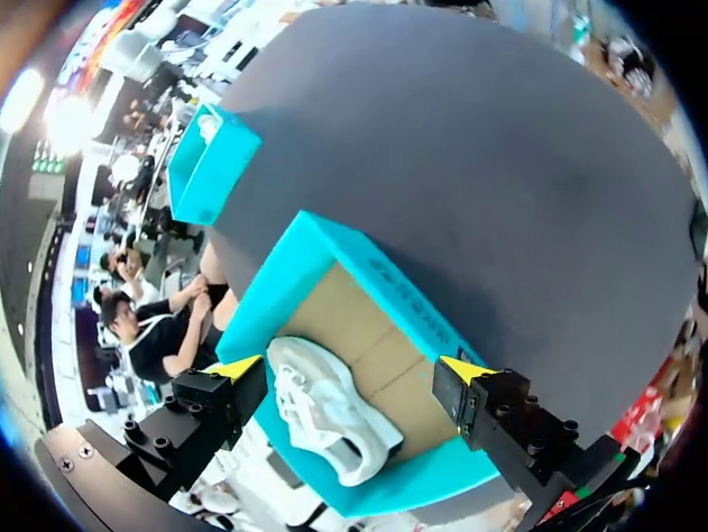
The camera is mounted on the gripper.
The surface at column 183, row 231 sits 96.2 in from the camera.
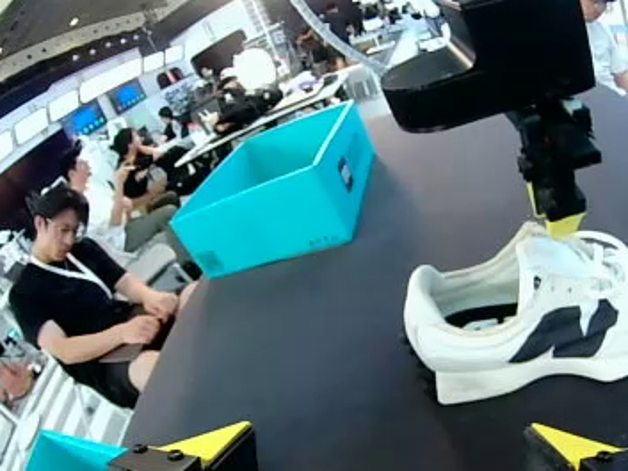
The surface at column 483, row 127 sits 29.7 in from the camera.
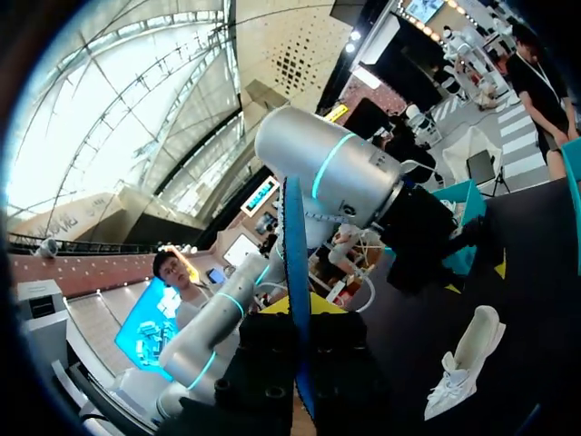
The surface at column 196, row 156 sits 199.6 in from the camera.
